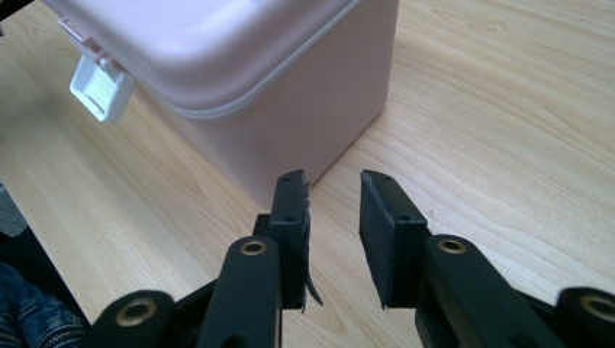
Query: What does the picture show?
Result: It shows a black gripper with its jaws apart near a pale pink lidded box on a wood-grain table.
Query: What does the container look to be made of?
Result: It looks like it is made of smooth plastic.
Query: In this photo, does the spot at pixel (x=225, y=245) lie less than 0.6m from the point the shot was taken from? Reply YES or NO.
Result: YES.
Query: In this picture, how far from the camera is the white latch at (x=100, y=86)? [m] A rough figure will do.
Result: Estimated at 0.19m.
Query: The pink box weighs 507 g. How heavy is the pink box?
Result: 507 g
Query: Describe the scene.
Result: A pale pink box with a rounded lid and an open white latch sits on a light wood-grain surface. The two black jaws of a gripper reach in from the bottom, open just in front of the box. Some dark blue patterned fabric is visible in the lower left corner.
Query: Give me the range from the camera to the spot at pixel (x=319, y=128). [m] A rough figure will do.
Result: I'd say 0.20m.
